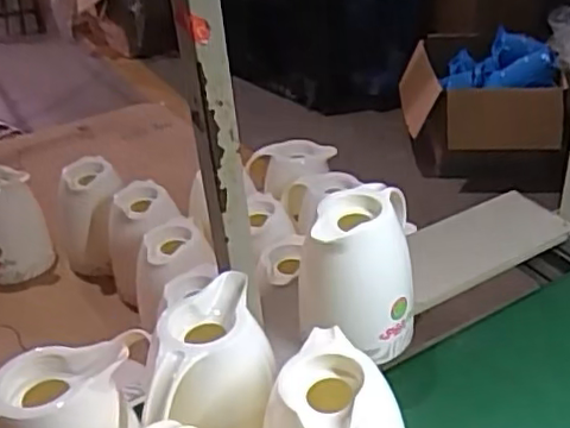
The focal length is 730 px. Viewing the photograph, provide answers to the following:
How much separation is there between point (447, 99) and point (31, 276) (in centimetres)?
171.4

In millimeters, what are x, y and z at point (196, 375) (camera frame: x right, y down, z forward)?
(-84, 153, 693)

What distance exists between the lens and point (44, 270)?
1.454 metres

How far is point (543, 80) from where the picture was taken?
276.5 cm

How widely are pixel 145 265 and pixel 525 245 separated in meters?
0.578

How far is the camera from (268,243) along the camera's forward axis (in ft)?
3.754

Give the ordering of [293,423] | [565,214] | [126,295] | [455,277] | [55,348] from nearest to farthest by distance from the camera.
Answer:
[293,423] < [55,348] < [455,277] < [565,214] < [126,295]

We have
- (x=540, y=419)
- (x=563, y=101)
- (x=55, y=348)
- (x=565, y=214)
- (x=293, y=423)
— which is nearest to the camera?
(x=293, y=423)

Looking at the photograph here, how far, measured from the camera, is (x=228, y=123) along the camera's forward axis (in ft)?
2.313

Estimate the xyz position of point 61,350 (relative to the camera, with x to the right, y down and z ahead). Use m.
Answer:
(-0.208, 0.127, 0.695)

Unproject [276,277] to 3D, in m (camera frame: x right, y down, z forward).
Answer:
(-0.013, 0.098, 1.116)

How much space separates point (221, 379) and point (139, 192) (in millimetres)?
680

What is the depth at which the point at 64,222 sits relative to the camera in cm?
143.2

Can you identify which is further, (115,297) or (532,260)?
(115,297)

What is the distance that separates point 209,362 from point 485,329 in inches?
18.12

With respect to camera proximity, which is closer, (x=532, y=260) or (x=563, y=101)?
(x=532, y=260)

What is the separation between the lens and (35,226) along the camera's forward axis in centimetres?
145.3

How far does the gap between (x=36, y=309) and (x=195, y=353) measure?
2.506 ft

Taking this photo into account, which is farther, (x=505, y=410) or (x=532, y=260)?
(x=532, y=260)

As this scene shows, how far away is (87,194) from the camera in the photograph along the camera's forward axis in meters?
1.373

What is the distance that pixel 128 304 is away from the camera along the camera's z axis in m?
1.365

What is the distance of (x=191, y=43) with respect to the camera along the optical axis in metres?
0.661

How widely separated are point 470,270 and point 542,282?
0.535 feet
